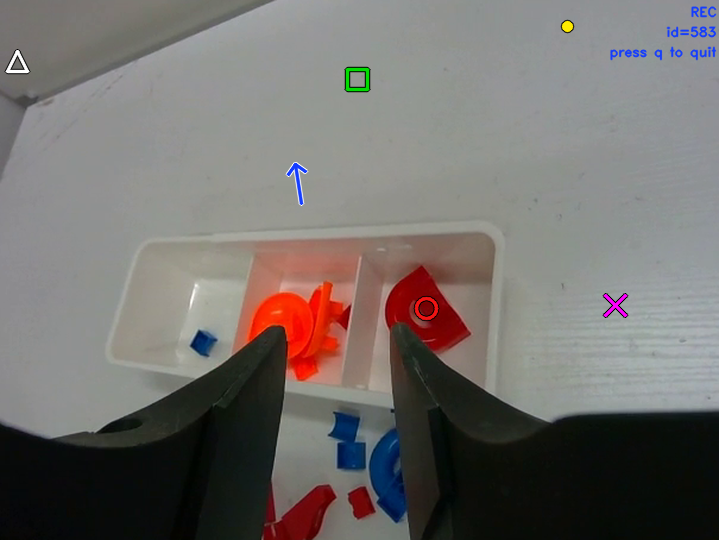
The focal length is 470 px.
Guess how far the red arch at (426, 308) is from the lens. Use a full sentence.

Seen from the camera, the red arch at (426, 308) lies at a depth of 11.0 inches.

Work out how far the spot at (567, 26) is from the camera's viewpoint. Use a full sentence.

The estimated depth of the spot at (567, 26) from the camera is 13.1 inches.

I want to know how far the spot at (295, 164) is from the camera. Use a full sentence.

In this image, the depth of the spot at (295, 164) is roughly 16.0 inches.

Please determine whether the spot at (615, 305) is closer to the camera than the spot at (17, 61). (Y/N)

Y

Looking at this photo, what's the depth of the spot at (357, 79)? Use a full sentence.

From the lens, the spot at (357, 79) is about 16.1 inches away.

